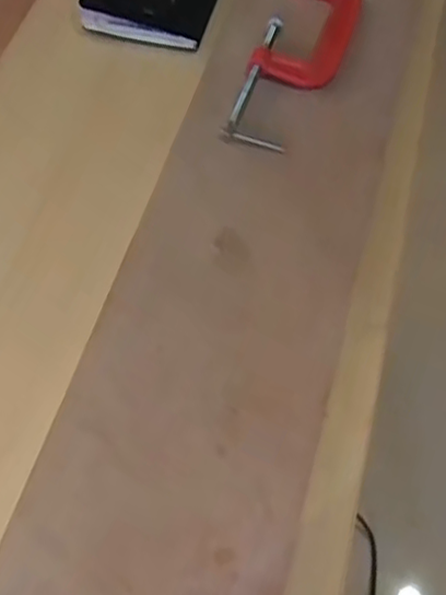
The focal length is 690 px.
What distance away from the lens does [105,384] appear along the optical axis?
0.584 metres

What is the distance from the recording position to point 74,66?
814 mm

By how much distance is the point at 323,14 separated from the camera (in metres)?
0.827

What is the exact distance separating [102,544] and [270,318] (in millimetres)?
238

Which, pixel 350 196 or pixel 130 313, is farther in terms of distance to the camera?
pixel 350 196

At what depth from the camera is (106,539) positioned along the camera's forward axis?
20.93 inches

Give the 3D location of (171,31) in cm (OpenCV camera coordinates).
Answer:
(-6.1, -31.2, 80.7)

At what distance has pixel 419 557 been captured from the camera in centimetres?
112.4

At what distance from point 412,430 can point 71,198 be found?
607 mm

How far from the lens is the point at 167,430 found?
57.3 cm

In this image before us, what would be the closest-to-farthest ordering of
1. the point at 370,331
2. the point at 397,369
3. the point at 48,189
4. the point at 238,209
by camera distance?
the point at 370,331
the point at 238,209
the point at 48,189
the point at 397,369

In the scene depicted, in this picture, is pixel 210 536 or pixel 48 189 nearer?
pixel 210 536

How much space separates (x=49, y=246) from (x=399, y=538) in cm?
74.4

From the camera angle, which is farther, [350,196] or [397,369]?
[397,369]

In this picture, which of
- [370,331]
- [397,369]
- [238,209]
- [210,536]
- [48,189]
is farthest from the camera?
[397,369]

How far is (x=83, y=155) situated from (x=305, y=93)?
269 mm

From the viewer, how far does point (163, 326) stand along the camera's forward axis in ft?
2.021

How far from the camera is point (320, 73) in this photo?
2.418 ft

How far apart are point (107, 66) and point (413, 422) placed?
0.662 metres

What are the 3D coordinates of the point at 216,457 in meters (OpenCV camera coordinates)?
(-0.005, 0.128, 0.560)

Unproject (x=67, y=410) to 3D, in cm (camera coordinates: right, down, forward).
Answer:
(-12.6, 9.2, 57.3)

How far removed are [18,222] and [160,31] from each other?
279mm

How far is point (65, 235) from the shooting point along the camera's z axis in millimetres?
763
